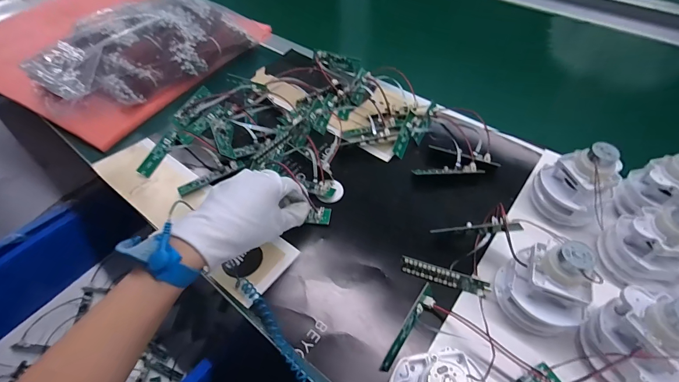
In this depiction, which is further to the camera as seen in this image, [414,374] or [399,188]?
[399,188]

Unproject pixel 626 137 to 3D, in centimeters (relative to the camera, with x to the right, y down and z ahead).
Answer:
(126.6, -23.7, 151.4)

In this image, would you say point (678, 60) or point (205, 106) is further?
point (678, 60)

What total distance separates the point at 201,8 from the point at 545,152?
22.77 inches

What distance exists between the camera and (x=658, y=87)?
1382 millimetres

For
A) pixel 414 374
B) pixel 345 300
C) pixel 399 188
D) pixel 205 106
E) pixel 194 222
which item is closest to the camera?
pixel 414 374

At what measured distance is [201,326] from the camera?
639mm

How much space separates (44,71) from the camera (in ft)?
1.518

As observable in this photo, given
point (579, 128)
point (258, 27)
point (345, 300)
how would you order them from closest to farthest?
point (345, 300) → point (258, 27) → point (579, 128)

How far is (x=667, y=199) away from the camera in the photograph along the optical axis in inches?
13.16

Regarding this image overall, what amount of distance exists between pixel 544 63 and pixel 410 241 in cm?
177.8

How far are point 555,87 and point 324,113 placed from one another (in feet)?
5.606

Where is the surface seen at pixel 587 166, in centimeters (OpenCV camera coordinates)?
(23.9, -2.3, 33.2)

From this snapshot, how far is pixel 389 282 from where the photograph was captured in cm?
34.0

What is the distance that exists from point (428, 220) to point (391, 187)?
0.062 metres

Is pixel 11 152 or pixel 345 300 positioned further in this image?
pixel 11 152

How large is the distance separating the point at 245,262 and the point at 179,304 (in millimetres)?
398

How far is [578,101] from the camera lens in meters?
1.665

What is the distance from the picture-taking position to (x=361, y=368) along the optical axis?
29.2 centimetres

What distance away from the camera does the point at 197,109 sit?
1.642ft

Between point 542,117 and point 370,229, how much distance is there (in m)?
1.819

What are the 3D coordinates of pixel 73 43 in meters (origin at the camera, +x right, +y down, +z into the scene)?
(-0.394, -0.217, 0.508)

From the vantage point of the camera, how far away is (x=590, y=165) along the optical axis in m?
0.329
